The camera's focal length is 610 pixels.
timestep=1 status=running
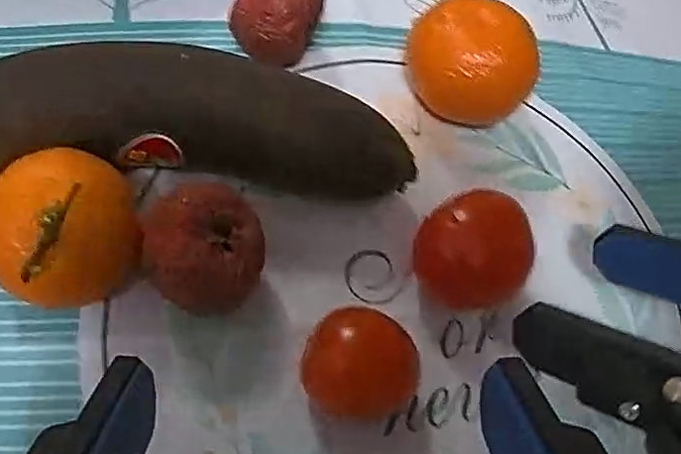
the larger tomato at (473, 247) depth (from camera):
15.3 centimeters.
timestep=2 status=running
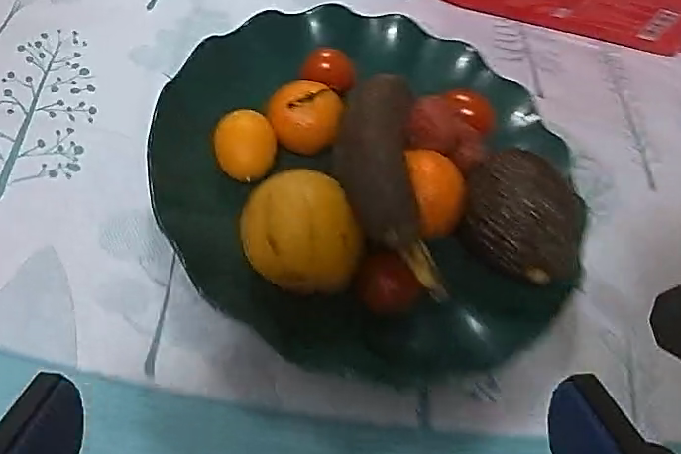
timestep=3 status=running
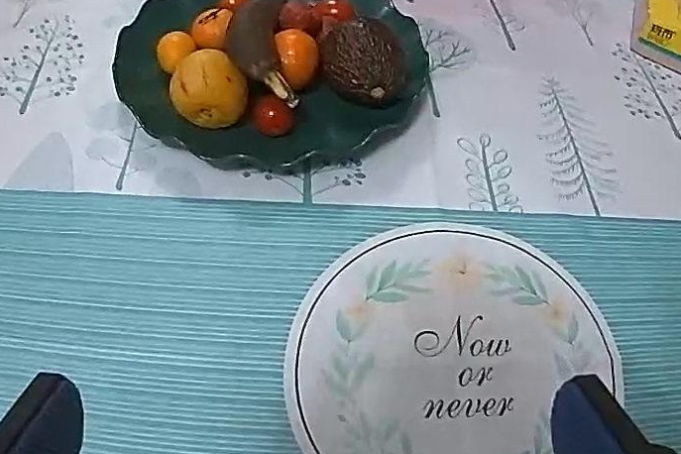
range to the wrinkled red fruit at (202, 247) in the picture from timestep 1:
13.7 centimeters.
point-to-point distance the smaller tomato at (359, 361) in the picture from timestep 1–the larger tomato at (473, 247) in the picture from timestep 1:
4.3 centimeters.
